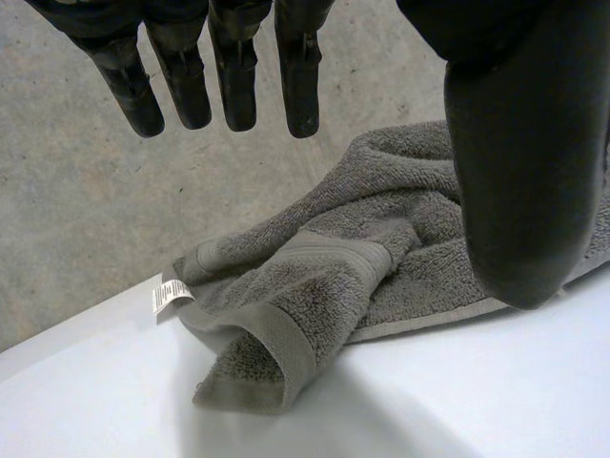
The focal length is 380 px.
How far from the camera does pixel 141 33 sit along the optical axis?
51.2 centimetres

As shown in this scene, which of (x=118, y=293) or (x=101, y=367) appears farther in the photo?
(x=118, y=293)

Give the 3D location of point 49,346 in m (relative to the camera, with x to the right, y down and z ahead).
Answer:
(-0.319, 0.142, 0.460)

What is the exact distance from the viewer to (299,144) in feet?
2.050

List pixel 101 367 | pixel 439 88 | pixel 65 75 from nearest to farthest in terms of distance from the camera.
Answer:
pixel 101 367 < pixel 65 75 < pixel 439 88

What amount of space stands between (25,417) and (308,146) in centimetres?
50.1

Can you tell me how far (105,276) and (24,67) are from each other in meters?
0.289

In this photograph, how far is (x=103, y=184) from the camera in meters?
0.523

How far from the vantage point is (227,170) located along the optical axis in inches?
23.05

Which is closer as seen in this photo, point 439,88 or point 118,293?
point 118,293

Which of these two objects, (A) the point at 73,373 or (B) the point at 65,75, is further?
(B) the point at 65,75

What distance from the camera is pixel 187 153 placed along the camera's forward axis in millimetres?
559

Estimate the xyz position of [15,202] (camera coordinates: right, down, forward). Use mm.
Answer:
(-381, -39, 487)

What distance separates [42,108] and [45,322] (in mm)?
292

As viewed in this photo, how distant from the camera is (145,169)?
0.540 m

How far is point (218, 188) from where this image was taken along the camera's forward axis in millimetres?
585

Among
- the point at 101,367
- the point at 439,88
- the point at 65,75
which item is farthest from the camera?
the point at 439,88

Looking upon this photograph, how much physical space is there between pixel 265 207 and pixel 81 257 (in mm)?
278

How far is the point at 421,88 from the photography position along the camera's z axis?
698mm

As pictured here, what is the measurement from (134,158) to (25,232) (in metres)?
0.172

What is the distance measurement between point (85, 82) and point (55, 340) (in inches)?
13.38

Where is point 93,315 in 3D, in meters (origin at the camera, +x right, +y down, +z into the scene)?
(-0.288, 0.113, 0.505)

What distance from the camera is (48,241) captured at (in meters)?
0.508
